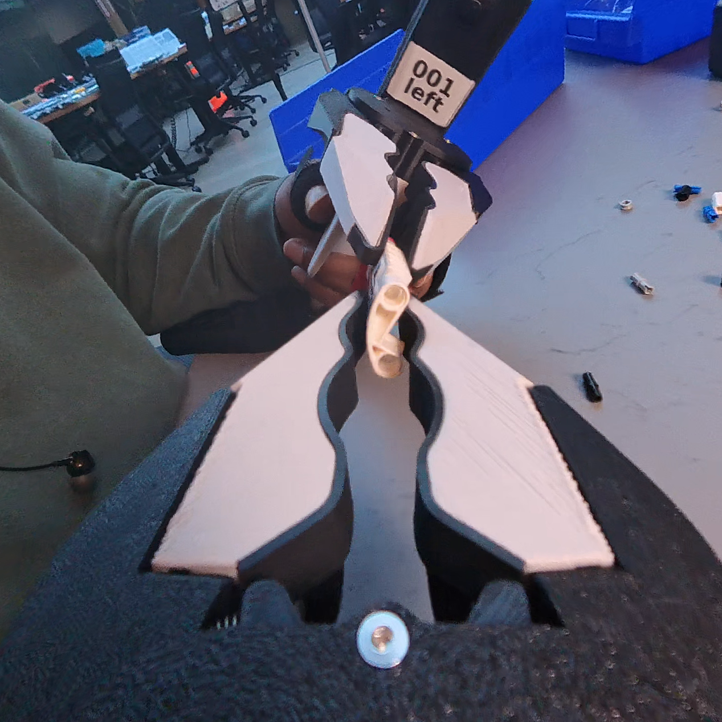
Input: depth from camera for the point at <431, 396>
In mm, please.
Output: Around 98 millimetres.
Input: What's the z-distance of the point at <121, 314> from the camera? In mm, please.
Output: About 330 millimetres.
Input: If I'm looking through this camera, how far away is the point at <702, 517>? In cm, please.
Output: Roughly 16.2 centimetres.
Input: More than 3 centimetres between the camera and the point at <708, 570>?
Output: Yes
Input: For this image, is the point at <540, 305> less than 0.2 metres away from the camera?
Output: No
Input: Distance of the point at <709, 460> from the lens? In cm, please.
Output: Somewhere near 17.4 centimetres.
